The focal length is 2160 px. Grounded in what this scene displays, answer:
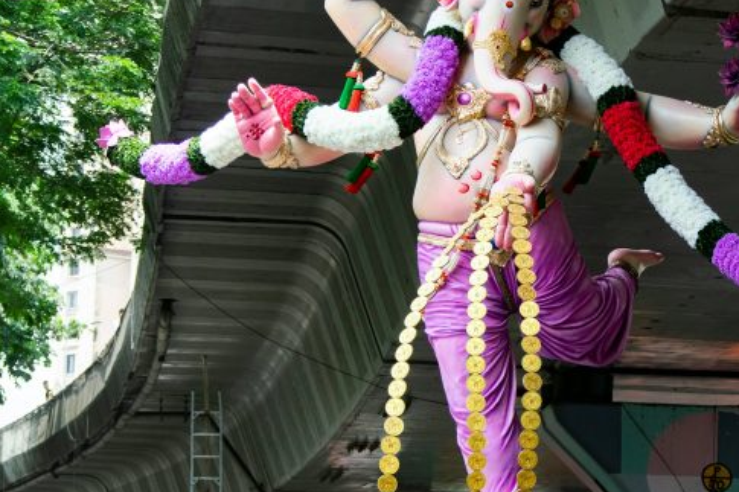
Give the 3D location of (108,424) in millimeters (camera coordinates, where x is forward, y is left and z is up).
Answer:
(32560, 3873, -2656)

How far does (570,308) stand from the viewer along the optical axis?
29.3 feet

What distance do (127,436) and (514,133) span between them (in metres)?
26.8

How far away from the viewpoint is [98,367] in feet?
103

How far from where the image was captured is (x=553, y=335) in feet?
29.5

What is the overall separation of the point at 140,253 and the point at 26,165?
4.00 meters

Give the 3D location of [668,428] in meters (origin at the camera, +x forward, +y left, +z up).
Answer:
(22.68, -3.15, -1.94)

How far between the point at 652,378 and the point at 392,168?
6049 mm

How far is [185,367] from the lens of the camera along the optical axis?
28.1 metres

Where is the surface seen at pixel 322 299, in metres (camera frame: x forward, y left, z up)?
(23.12, 0.50, -0.57)

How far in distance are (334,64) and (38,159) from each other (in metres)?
13.0

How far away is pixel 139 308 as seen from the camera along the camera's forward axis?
81.7ft

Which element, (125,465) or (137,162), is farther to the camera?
(125,465)

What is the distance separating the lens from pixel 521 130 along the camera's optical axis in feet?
29.1

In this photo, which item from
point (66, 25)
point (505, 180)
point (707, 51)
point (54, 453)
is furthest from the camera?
point (54, 453)

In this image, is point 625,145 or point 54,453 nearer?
point 625,145

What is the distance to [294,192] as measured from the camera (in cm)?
1973

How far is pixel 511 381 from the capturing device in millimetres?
8904

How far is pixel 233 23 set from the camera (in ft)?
47.0

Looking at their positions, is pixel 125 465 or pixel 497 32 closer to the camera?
pixel 497 32

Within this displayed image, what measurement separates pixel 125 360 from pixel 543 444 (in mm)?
5703

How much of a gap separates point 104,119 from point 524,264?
57.5 ft

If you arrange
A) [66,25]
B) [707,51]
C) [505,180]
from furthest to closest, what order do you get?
[66,25] > [707,51] > [505,180]
